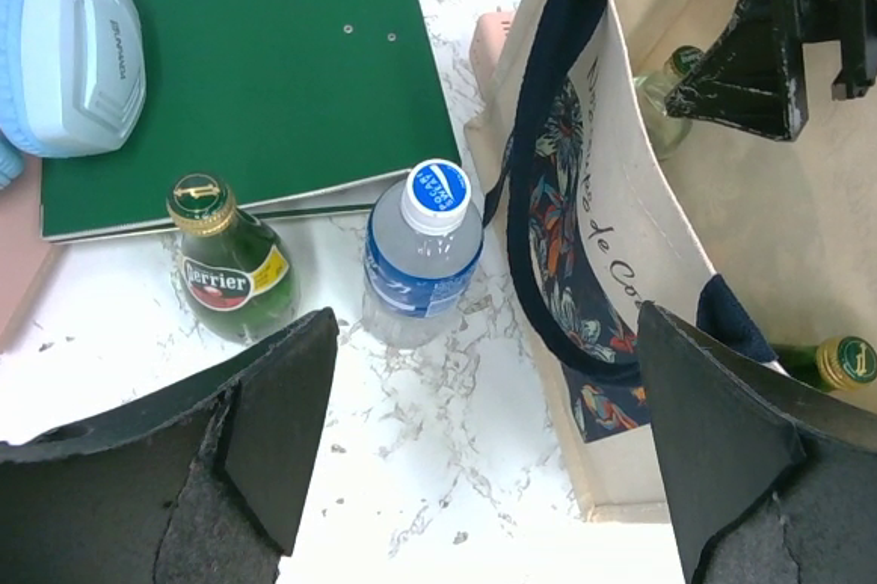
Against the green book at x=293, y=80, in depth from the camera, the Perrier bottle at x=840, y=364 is closer.
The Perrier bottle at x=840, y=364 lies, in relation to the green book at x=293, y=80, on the right side of it in the image.
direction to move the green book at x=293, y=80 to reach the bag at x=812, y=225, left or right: right
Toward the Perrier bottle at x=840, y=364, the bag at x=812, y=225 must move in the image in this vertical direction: down.
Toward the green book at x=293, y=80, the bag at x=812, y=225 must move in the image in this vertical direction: up.
